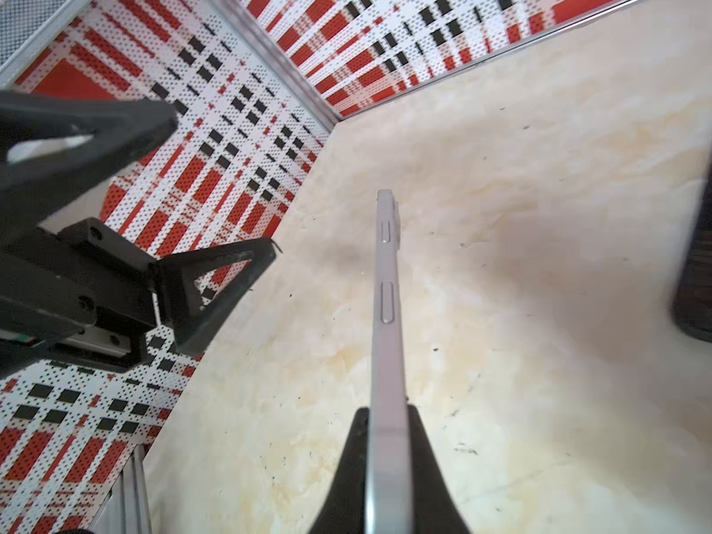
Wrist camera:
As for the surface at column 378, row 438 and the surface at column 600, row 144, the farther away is the surface at column 600, row 144.
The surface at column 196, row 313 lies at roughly 19.9 cm from the camera.
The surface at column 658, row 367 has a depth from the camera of 14.7 cm.
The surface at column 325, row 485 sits 26.7 cm from the camera.
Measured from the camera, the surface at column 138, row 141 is 11.4 cm away.
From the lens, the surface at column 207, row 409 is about 47.9 cm away.
